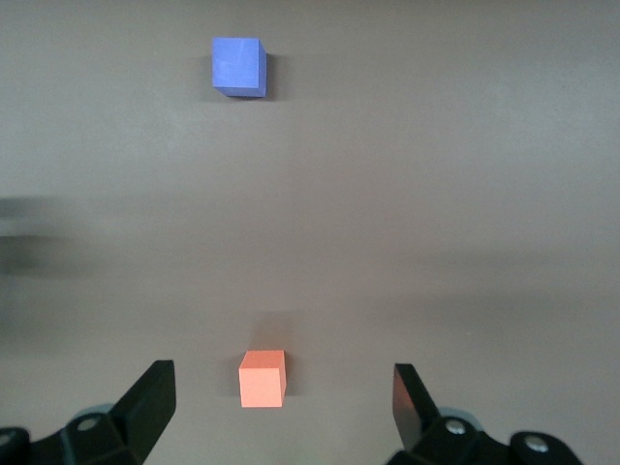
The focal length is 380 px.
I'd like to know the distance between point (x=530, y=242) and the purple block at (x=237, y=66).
Approximately 48.2 centimeters.

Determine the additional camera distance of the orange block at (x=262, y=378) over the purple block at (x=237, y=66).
Approximately 7.3 centimeters.

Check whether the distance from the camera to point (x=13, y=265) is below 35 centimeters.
No.

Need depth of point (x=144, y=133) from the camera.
Approximately 54.0 centimeters.

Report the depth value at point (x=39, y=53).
Approximately 52.5 centimeters.

